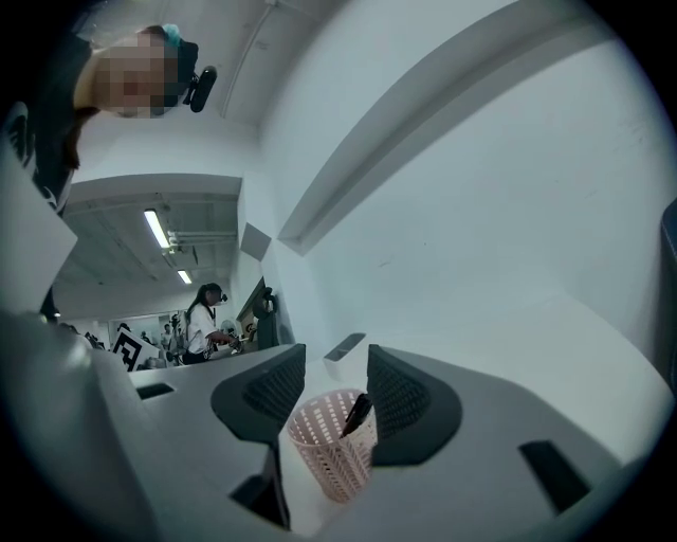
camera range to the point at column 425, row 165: 435 mm
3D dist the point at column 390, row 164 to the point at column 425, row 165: 140 mm
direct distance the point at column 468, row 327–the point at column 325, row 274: 725 mm
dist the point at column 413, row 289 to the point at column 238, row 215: 1469 mm
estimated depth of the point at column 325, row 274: 923 mm
